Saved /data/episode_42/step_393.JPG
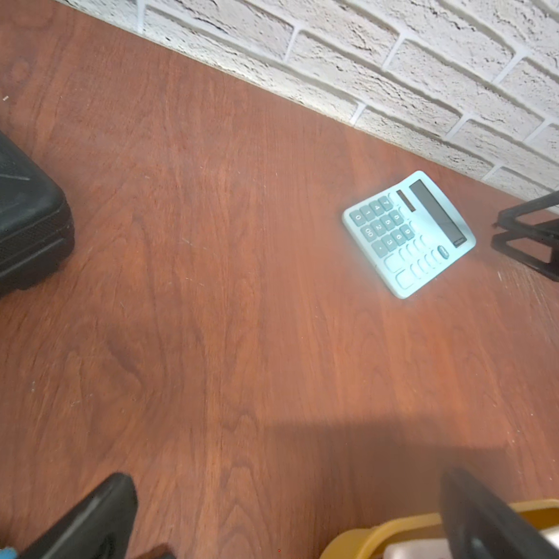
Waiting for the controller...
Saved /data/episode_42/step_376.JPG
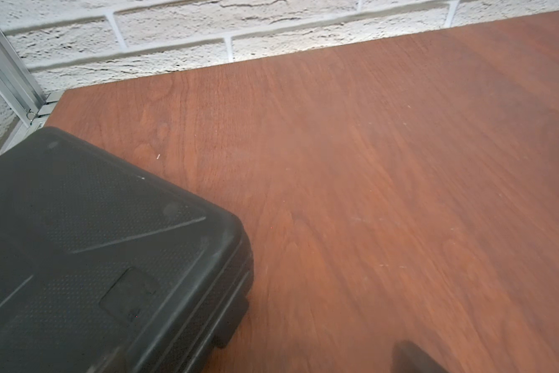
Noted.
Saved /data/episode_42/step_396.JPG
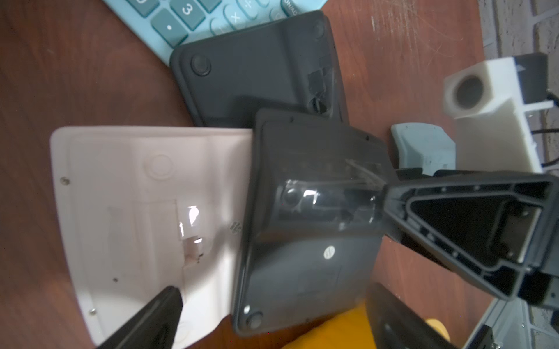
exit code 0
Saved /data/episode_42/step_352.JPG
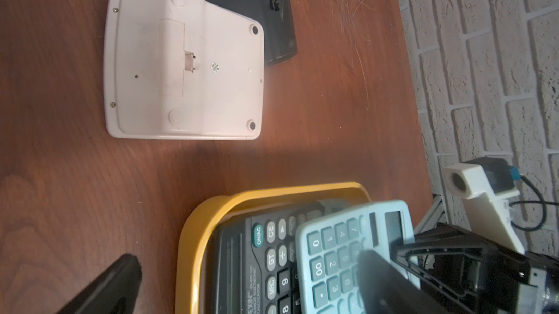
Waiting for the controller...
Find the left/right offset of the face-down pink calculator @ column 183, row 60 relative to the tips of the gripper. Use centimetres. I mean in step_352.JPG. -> 5.4 to the left
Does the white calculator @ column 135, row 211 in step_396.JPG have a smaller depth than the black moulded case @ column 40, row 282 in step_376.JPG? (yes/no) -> Yes.
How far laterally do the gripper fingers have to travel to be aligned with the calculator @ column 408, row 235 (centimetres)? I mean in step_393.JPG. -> 14.6 to the right
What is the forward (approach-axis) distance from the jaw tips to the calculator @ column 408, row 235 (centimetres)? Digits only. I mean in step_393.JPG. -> 32.5
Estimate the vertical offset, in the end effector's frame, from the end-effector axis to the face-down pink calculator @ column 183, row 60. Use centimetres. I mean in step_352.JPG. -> 5.1 up
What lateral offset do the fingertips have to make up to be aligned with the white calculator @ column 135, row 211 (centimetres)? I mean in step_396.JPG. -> 6.7 to the left
